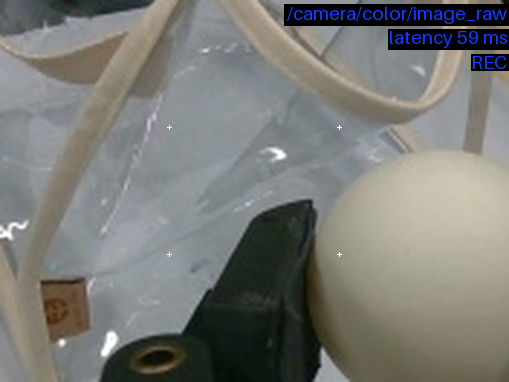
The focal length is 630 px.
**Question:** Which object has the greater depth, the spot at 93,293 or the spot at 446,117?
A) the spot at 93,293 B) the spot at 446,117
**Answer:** B

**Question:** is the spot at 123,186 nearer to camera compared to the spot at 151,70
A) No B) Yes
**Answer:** A

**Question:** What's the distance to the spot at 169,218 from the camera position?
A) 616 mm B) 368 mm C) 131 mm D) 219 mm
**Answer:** B

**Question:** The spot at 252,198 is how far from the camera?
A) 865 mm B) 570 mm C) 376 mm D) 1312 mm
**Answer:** C

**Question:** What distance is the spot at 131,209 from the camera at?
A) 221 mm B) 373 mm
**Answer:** B

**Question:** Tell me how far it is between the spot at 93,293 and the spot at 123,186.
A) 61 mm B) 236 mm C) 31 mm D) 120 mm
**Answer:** A

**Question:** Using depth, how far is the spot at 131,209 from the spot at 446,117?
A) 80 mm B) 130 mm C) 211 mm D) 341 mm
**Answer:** C

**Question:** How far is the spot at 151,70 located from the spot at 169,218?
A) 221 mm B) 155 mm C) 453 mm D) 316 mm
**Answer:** B

